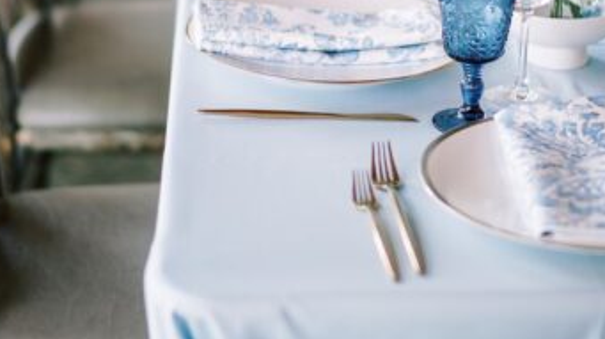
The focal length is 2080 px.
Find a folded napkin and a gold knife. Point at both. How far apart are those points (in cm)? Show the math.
Folded napkin: pixel (316, 32), depth ≈ 214.7 cm
Gold knife: pixel (306, 114), depth ≈ 202.7 cm
Gap across the image ≈ 7.7 cm
Depth gap = 214.7 − 202.7 = 12.0 cm
Straight-line distance = √(gap across the image² + depth gap²) = √(7.7² + 12.0²) = 14.3 cm
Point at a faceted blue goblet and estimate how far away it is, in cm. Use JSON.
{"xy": [474, 16], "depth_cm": 197.1}
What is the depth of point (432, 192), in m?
1.85
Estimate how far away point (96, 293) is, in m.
2.25
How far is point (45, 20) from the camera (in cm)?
303.0
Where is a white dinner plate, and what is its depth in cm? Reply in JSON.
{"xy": [336, 4], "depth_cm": 226.4}
